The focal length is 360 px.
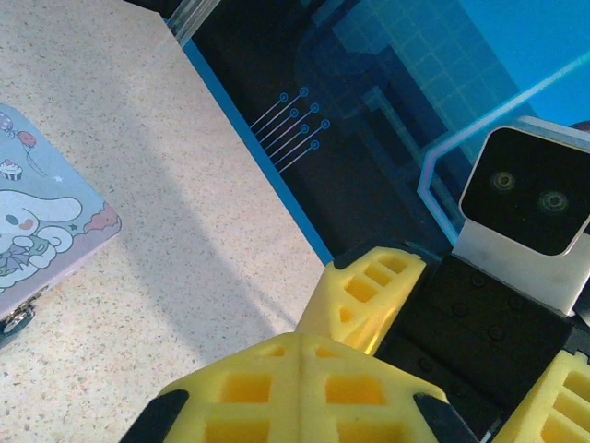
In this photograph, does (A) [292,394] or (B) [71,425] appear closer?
(A) [292,394]

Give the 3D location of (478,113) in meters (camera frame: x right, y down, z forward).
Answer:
(0.293, -0.172, 0.566)

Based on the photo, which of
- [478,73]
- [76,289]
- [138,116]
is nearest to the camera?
[76,289]

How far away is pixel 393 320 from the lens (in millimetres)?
147

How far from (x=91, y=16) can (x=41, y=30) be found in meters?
0.114

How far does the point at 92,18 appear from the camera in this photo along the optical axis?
523mm

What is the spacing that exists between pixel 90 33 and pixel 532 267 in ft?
1.962

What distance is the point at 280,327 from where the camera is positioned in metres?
0.489

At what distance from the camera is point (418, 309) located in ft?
0.530

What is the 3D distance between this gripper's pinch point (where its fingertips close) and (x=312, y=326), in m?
0.024

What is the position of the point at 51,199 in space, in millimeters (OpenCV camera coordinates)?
(-176, -15, 257)

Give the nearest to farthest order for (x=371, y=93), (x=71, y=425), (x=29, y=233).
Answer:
(x=29, y=233) → (x=71, y=425) → (x=371, y=93)

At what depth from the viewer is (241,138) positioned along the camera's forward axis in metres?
0.706

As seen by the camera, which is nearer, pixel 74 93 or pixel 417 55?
pixel 74 93

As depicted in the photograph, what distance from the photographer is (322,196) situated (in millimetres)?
710

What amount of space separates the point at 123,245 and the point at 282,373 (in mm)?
349

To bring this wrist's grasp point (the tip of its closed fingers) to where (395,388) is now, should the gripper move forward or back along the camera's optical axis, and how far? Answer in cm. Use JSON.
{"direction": "back", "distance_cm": 2.9}

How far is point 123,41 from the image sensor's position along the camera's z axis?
1.816ft

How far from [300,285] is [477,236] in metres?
0.440

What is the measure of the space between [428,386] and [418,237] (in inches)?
24.29

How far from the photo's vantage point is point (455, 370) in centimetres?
15.2

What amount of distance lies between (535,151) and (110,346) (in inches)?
13.18

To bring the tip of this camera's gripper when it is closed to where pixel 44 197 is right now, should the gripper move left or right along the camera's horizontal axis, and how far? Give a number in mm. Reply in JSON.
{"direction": "left", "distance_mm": 181}

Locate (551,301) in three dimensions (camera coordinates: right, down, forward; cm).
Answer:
(10.1, 3.2, 14.0)

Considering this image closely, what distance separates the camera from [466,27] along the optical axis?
0.549 metres

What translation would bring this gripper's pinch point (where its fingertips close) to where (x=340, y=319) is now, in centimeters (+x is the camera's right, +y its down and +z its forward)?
(1.3, -0.4, 1.8)

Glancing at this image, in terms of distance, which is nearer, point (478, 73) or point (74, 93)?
point (74, 93)
